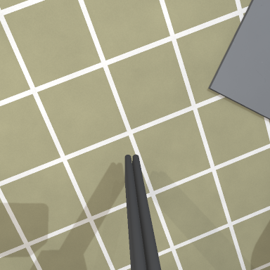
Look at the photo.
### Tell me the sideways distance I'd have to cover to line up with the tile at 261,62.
For the tile at 261,62: 9.7 centimetres right.

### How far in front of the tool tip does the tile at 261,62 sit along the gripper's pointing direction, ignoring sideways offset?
It's 4.4 centimetres.

